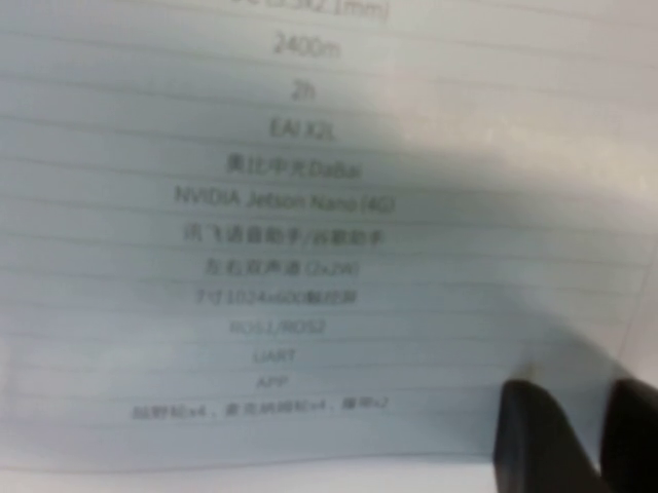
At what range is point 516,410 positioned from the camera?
0.103 meters

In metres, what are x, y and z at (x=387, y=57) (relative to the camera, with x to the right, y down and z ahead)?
(0.010, -0.032, 0.100)

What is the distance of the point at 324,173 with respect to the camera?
104 millimetres

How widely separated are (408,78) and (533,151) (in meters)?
0.026

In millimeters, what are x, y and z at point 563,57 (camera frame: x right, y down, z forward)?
(40, -34, 106)

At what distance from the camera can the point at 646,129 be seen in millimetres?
110

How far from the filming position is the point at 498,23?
0.101 meters

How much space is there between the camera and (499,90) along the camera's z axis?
0.340ft

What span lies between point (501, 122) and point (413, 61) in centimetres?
1.8

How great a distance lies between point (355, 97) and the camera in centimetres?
10.0

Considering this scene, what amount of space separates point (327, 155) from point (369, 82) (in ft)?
0.044

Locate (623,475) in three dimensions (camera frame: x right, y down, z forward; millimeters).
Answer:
(51, 37, 109)

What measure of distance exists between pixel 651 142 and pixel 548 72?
2.3 centimetres

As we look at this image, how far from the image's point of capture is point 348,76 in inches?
3.94

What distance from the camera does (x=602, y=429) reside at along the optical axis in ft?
0.383

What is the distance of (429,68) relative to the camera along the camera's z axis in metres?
0.101
